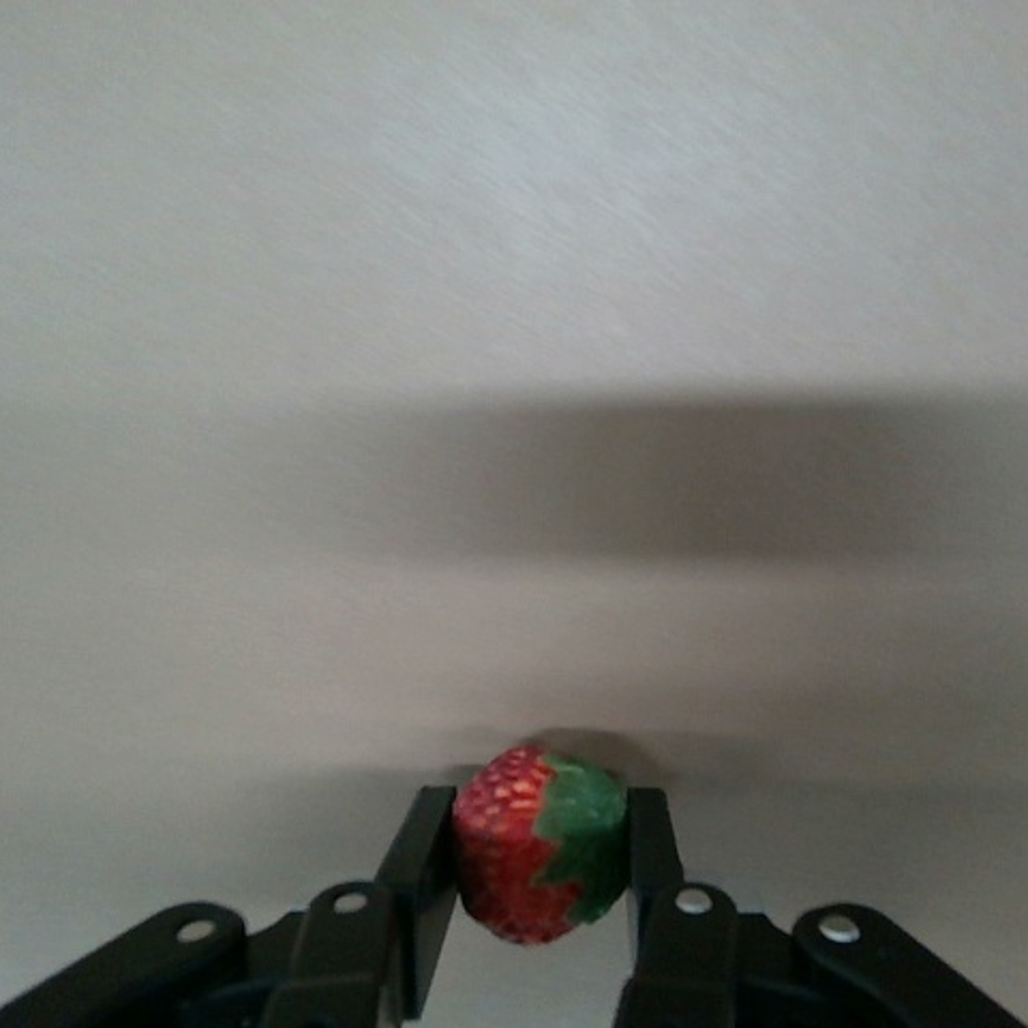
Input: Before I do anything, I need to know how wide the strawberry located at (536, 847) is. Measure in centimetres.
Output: Looks like 2.9 centimetres.
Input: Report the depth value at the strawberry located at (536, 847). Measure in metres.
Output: About 0.134 metres from the camera.
